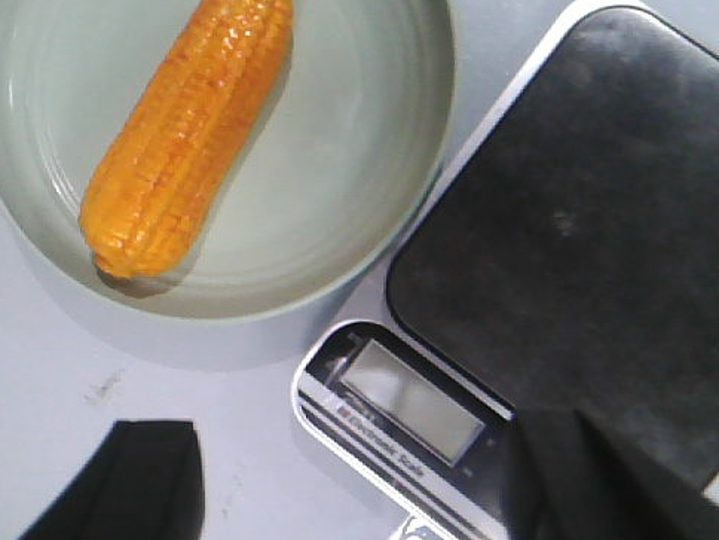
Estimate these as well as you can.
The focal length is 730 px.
(1) If I'm looking through this camera, how far away is the spot at pixel column 61, row 49? A rough figure will do.
Solution: 0.31m
(2) Guess how far the spot at pixel column 135, row 213 is from the lens. A rough figure will do.
Solution: 0.27m
(3) The corn at column 190, row 118 to the spot at pixel column 351, row 152, how far? A rough figure will do.
Solution: 0.07m
(4) How far back from the lens is the corn at column 190, row 118? A rough figure will do.
Solution: 0.27m
(5) distance from camera to the spot at pixel column 493, row 88? A rough figure will do.
Solution: 0.30m
